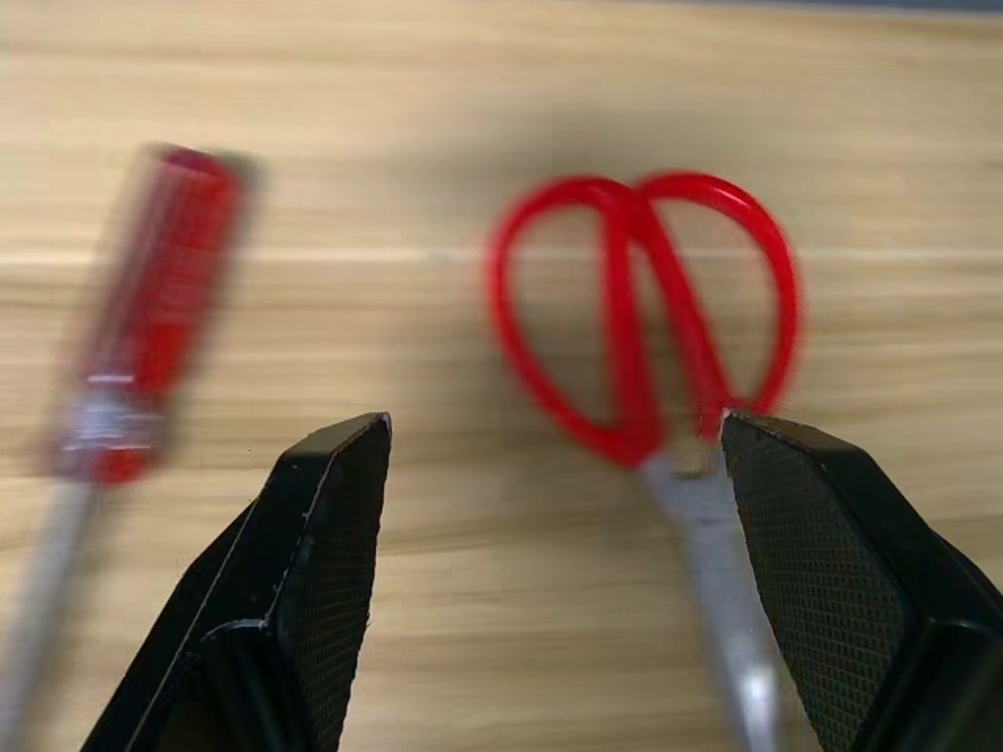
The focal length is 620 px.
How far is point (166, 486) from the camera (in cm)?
14.4
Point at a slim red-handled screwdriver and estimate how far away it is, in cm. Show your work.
Pixel: (110, 437)
Edges: (55, 435), (147, 466)
Span in the image = √((147 − 55)² + (466 − 435)²) = 97 px
Real span ≈ 2.1 cm
Depth = focal length × real span / span in the image = 620 × 2.1 / 97 = 13.4 cm
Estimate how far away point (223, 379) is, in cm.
15.3
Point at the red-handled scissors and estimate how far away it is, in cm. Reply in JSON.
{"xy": [632, 226], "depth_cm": 17.5}
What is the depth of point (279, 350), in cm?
15.7
